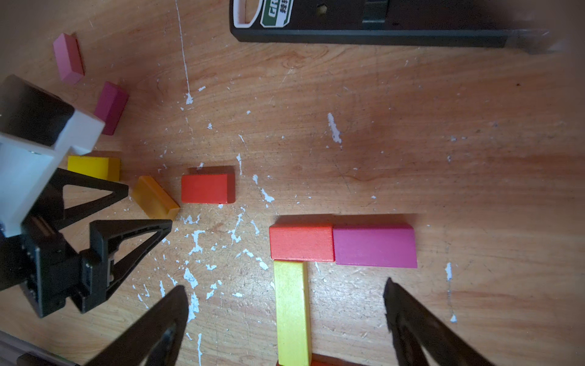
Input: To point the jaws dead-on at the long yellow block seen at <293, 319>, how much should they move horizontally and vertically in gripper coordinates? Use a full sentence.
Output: It's 0.005m to the right and 0.101m down in the gripper's frame.
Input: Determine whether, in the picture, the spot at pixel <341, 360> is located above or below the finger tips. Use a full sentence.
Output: The spot at pixel <341, 360> appears below the finger tips in the picture.
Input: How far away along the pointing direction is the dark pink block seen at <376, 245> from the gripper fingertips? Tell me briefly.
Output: Around 0.062m to go.
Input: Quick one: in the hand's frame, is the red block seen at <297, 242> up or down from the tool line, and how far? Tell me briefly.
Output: You'd move 0.042m down.
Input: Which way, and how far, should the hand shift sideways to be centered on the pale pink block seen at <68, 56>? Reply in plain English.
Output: 0.325m to the left to line up with the pale pink block seen at <68, 56>.
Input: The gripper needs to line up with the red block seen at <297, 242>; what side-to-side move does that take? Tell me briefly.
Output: 0.008m to the right, approximately.
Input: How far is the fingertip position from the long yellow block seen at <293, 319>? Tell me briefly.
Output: Something like 0.114m.
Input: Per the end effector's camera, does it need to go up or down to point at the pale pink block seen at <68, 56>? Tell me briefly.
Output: Direction: up.
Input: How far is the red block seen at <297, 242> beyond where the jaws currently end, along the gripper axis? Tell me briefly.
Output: It's 0.079m.
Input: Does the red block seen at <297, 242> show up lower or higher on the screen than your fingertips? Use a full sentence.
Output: The red block seen at <297, 242> is higher in the 2D image.
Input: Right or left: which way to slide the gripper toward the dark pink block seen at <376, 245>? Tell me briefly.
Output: Right.
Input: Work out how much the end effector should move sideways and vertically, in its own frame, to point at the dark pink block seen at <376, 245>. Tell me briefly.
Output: Move 0.071m to the right and 0.029m down.
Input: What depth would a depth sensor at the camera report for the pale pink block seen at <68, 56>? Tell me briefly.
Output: The pale pink block seen at <68, 56> sits about 0.300m away.
